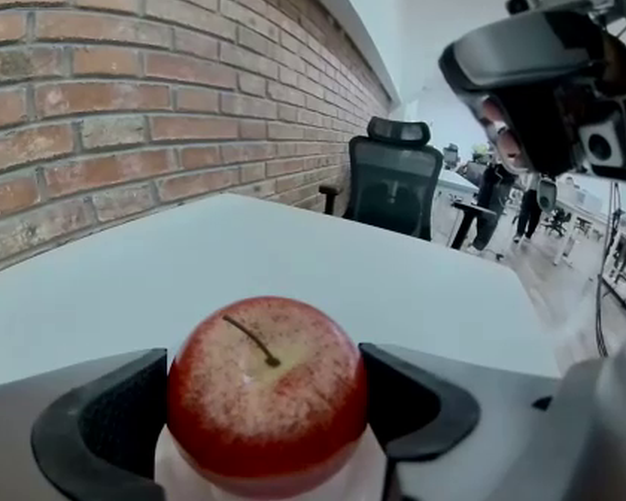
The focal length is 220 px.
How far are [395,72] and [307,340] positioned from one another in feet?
7.207

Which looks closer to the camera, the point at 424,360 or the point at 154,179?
the point at 424,360

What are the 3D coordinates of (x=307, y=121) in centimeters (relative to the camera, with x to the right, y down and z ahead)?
(-0.6, -46.2, 74.6)

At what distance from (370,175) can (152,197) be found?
1063 millimetres

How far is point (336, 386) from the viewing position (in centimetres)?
7.0

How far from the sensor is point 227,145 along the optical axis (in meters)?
0.442

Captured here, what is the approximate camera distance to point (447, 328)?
0.181 metres

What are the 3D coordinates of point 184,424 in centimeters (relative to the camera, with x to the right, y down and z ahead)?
(-4.0, 5.9, 5.5)

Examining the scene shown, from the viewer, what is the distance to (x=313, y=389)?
0.066 m

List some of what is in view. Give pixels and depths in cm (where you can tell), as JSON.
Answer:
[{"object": "brick wall", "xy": [17, 94]}, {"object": "apple", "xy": [266, 383], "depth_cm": 6.4}]

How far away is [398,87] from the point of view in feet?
5.999

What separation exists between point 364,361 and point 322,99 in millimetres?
967

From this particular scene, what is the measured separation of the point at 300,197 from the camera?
2.799ft

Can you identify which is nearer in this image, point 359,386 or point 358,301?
point 359,386

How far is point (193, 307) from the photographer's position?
167 millimetres

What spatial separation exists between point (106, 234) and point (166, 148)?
7.06 inches

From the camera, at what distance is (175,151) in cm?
33.2

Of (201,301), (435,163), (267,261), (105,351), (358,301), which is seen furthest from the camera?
(435,163)
